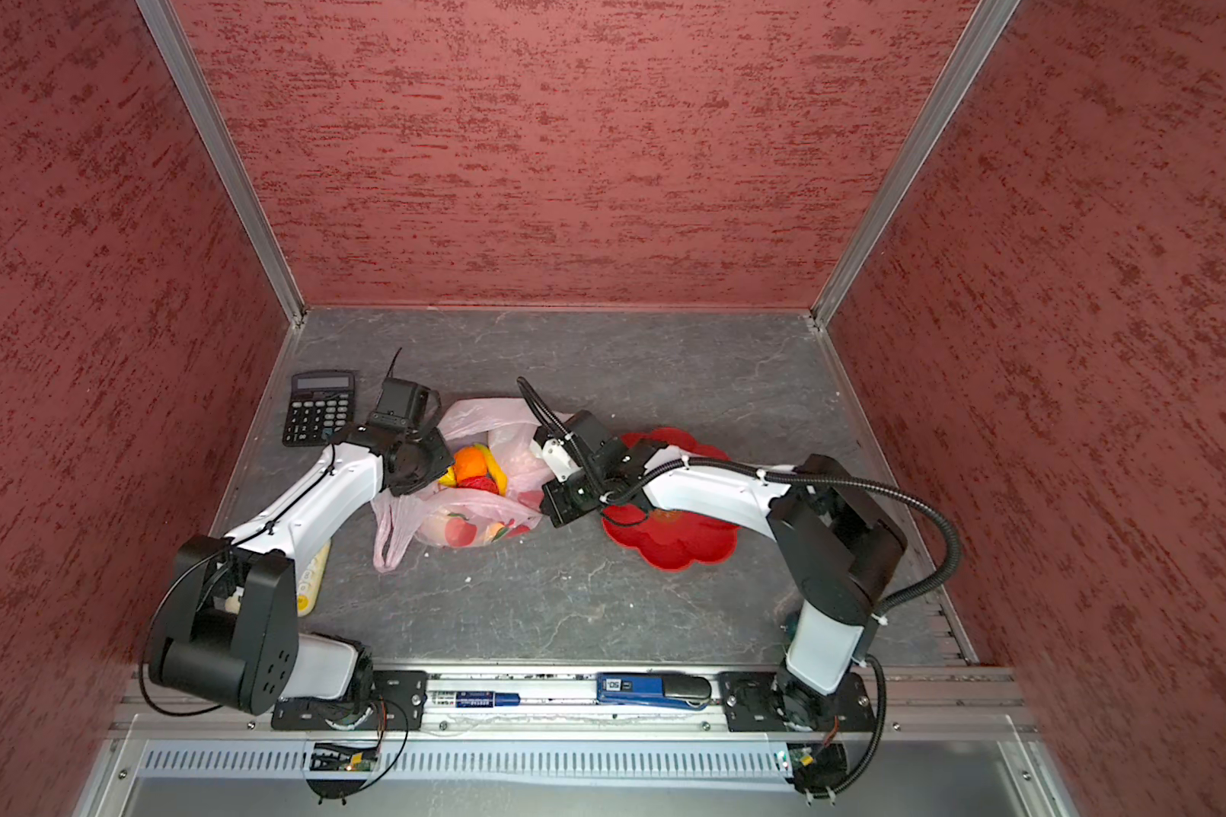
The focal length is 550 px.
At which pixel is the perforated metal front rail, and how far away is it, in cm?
(401, 760), 71.6 cm
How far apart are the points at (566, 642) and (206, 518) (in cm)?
64.7
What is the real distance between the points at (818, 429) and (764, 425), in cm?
10.5
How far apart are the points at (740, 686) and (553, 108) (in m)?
0.915
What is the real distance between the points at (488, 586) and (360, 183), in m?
0.747
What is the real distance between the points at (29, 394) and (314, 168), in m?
0.576
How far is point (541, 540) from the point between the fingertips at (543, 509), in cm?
5.4
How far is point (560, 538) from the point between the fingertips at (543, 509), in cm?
6.0
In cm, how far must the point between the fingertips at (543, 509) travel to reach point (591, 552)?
10.5
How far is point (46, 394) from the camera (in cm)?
63.3
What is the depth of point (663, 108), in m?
0.909
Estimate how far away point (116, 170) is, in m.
0.740
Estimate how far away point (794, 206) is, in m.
1.070
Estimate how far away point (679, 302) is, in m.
1.258
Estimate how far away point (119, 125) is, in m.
0.746
